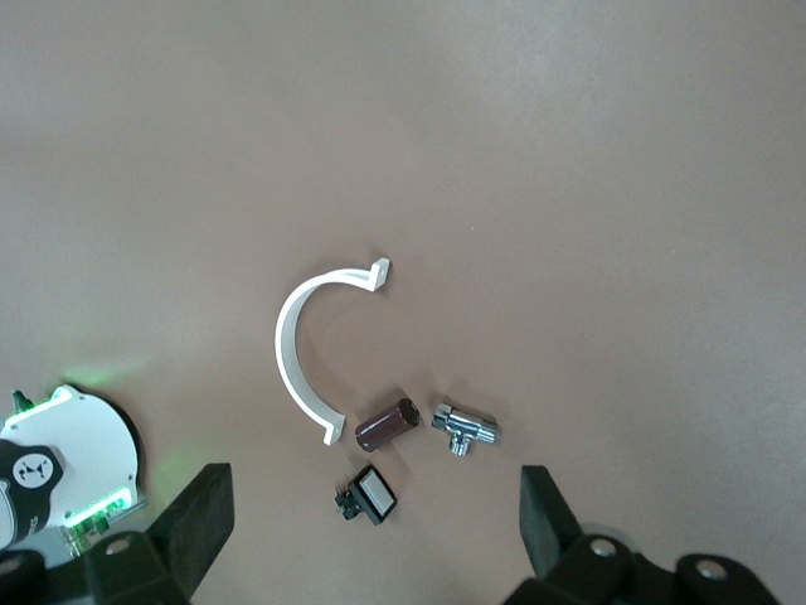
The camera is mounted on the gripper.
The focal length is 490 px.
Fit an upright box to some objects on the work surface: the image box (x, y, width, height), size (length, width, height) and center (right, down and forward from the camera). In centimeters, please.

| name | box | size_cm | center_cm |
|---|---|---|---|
| silver metal tee fitting | [432, 403, 68, 53] | [5.0, 4.6, 1.8] | [5.7, 11.0, 44.7] |
| dark brown cylinder | [355, 398, 66, 53] | [6.3, 2.8, 2.6] | [-1.4, 11.7, 47.4] |
| white curved plastic hook | [276, 258, 114, 187] | [19.3, 9.7, 2.4] | [-7.8, 3.5, 48.3] |

